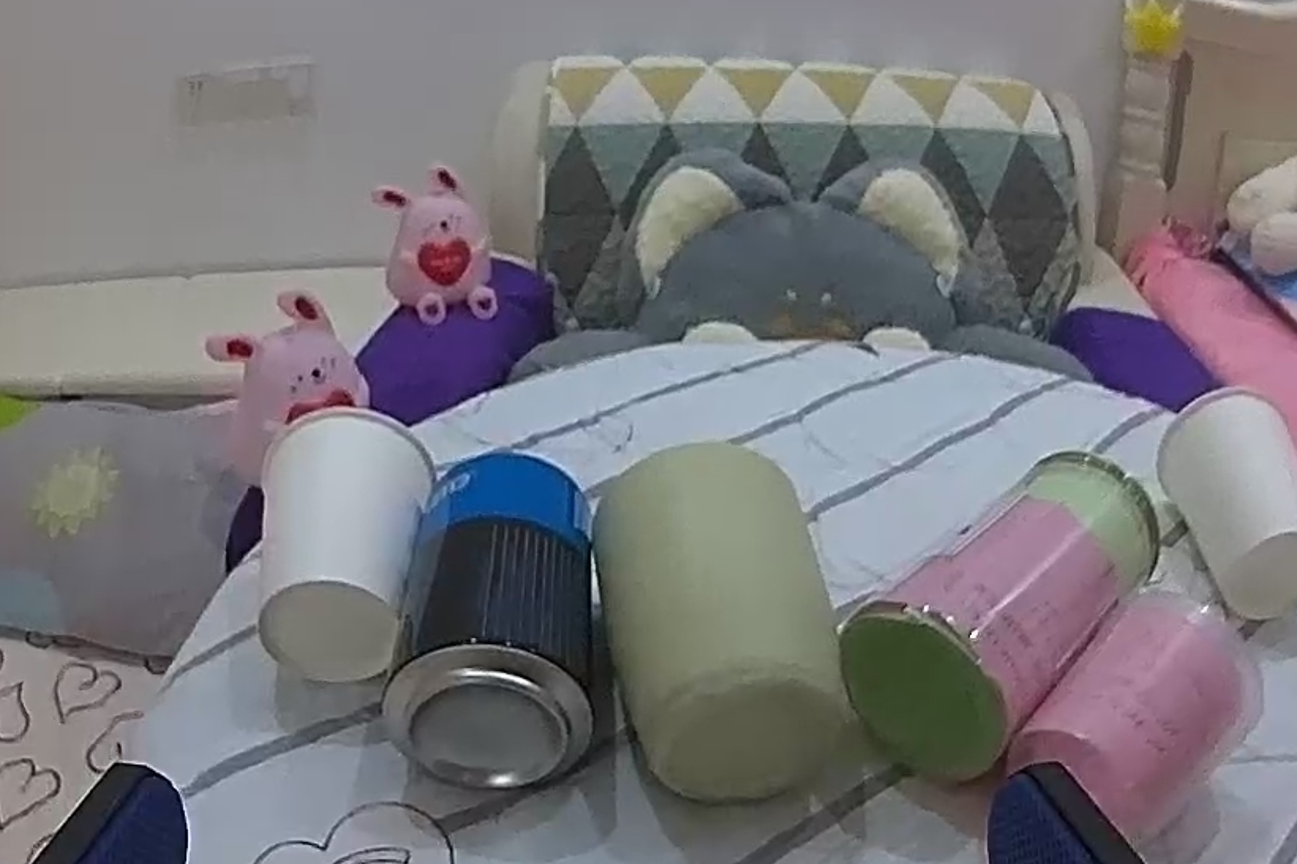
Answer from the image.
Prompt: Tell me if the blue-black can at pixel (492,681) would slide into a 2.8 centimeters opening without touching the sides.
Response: Nope.

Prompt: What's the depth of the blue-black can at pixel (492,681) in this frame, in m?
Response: Approx. 0.270 meters.

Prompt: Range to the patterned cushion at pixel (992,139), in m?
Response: Approx. 1.036 meters.

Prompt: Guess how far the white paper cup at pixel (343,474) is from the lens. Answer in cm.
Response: Approx. 34.5 centimeters.

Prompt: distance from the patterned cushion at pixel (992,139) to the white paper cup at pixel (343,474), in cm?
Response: Approx. 99.0 centimeters.

